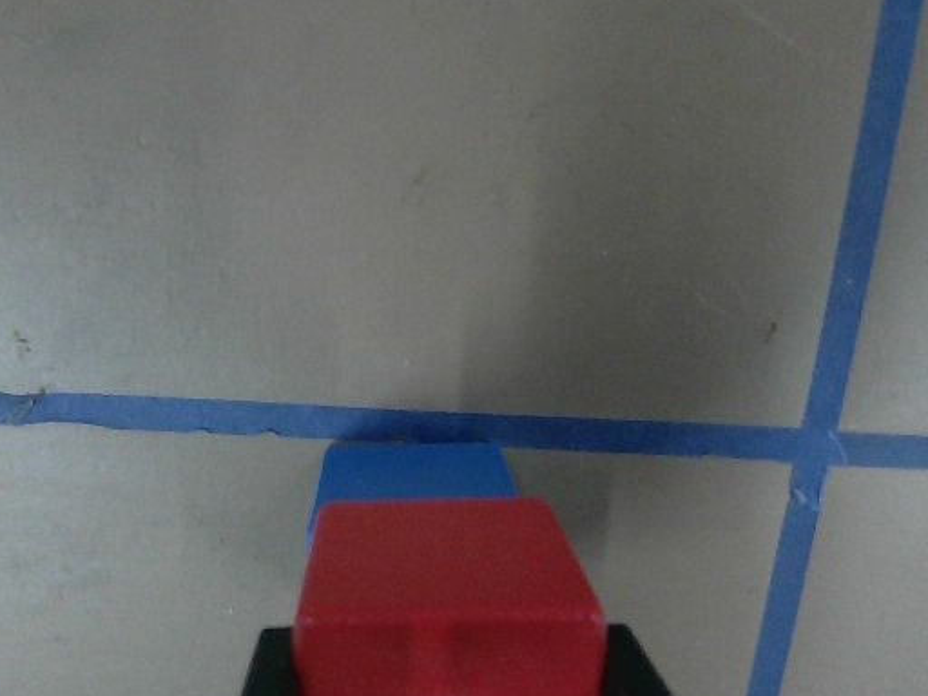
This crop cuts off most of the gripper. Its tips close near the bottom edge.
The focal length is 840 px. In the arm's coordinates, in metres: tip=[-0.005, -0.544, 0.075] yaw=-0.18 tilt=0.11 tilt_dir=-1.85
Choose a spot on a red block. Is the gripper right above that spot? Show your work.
Red block: at (452, 644)
Where the gripper would land: (442, 671)
Offset right in the picture ≈ 0.000 m
Offset up in the picture ≈ 0.017 m
Picture right, in the arm's axes = (cos(yaw), sin(yaw)) = (cos(-0.18), sin(-0.18)) = (0.984, -0.179)
Picture up, in the arm's axes = (-sin(yaw), cos(yaw)) = (0.179, 0.984)
Move = offset right * picture right + offset up * picture up = 0.000 * (0.984, -0.179) + 0.017 * (0.179, 0.984) = (0.003, 0.017) m
Goal = tip + move = (-0.005, -0.544) + (0.003, 0.017) = (-0.002, -0.527) m
Length of the move = sqrt(0.003^2 + 0.017^2) = 0.017 m
Lined up (within 0.02 m)? 0.017 < 0.02, so yes
